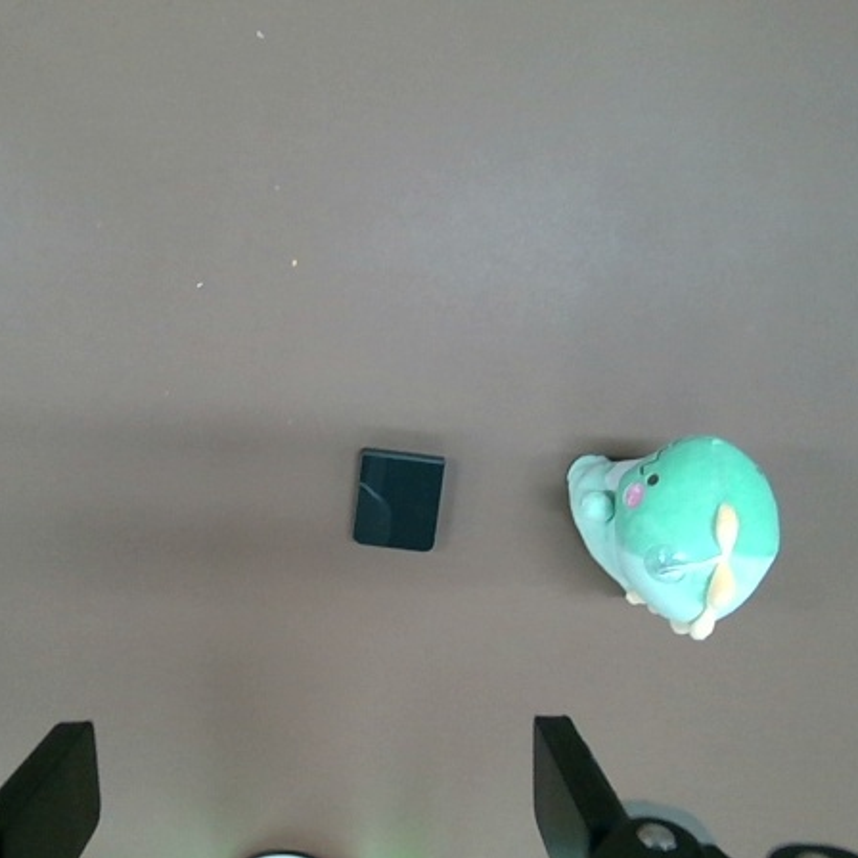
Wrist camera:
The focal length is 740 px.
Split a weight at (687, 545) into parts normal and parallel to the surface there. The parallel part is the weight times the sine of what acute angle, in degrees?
roughly 25°
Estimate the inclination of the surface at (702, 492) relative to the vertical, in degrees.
roughly 56°
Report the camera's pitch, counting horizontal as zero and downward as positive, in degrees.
roughly 81°
